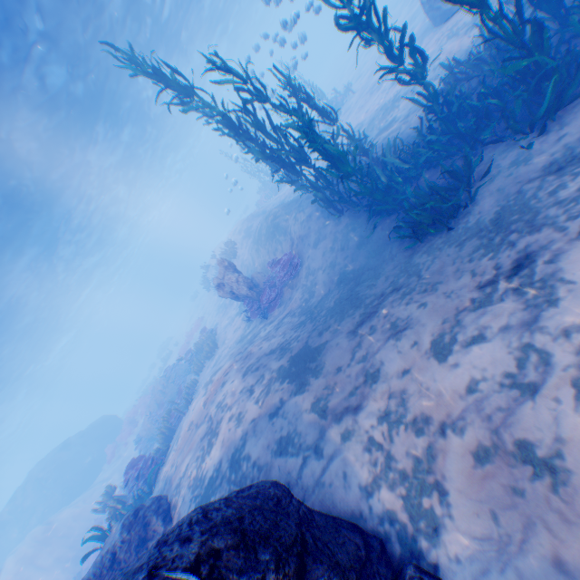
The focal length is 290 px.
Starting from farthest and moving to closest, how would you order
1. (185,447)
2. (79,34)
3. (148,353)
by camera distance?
(148,353)
(79,34)
(185,447)

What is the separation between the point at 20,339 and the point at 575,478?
1403 inches

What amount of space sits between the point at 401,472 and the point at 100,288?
51483 mm

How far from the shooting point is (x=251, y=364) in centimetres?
800

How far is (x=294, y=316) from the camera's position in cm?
976

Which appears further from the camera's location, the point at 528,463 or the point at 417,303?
the point at 417,303

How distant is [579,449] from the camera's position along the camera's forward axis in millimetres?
2305

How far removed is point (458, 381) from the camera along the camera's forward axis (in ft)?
11.2

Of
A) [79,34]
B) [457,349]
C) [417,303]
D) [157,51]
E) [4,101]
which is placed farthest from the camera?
[157,51]

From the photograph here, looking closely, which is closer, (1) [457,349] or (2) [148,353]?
(1) [457,349]

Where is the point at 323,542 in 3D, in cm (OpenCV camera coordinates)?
(33, 249, 286)

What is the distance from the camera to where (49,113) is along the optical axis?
13.6 metres

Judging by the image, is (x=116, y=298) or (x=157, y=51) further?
(x=116, y=298)

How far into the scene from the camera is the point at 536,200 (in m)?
4.48

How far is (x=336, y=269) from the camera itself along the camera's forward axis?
9289 millimetres

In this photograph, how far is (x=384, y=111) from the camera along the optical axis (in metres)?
13.3

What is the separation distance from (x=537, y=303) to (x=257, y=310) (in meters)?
11.5

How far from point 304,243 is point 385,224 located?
13.4 ft

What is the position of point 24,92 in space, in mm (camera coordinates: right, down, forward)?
(-10690, -7949, 11695)

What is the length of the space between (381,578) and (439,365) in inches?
91.0

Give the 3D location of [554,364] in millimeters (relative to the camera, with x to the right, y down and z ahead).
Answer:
(2482, 702, 2725)

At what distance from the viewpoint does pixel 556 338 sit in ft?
9.27

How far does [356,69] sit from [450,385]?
1275 inches
